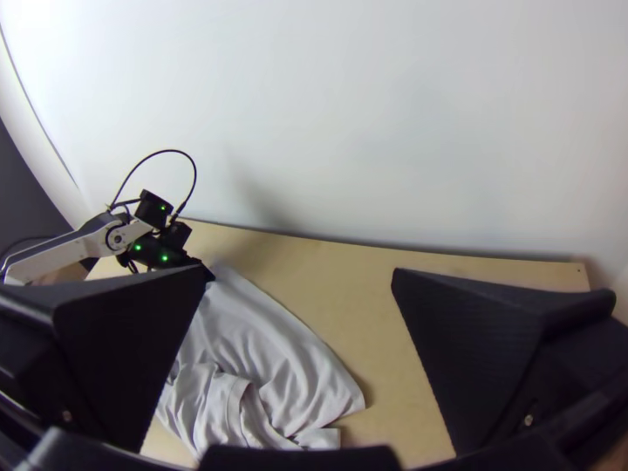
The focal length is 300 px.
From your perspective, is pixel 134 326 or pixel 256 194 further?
pixel 256 194

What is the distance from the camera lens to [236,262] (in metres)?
0.625

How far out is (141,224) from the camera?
0.459 metres

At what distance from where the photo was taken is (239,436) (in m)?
0.376

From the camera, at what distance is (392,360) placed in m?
0.442

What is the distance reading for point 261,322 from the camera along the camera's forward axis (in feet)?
1.700

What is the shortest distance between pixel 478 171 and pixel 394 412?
15.84 inches

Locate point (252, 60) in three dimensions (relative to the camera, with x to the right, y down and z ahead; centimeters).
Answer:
(-9.2, -26.2, 39.0)

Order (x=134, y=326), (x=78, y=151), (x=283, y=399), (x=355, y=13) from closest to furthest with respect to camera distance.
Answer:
(x=134, y=326) → (x=355, y=13) → (x=283, y=399) → (x=78, y=151)

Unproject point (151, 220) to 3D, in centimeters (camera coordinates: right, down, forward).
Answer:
(-28.6, -2.1, 47.4)

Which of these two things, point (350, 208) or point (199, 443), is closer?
point (199, 443)

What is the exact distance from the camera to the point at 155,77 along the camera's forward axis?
446 millimetres

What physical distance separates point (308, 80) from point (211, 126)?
21.8 centimetres

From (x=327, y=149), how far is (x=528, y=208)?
0.392 metres

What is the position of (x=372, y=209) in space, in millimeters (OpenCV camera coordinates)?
(111, -48, 565)

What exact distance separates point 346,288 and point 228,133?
35.9 centimetres

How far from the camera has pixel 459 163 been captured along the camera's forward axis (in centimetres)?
43.5

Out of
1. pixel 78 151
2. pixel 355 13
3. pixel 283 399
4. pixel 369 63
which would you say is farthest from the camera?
pixel 78 151

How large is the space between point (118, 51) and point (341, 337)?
68.4cm

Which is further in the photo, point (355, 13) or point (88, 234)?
point (88, 234)

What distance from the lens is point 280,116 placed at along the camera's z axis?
1.507 ft

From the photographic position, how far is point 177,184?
671mm

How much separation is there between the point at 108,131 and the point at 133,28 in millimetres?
325
